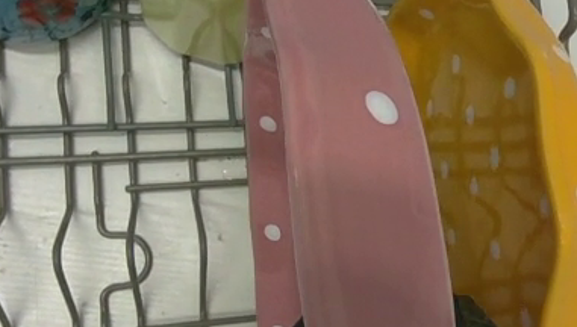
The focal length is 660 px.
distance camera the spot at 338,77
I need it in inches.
4.2 inches
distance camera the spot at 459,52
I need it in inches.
10.4 inches
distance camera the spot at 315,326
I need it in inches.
3.6 inches
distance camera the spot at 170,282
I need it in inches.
13.4 inches
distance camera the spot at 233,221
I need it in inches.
13.8 inches
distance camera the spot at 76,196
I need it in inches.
13.5 inches
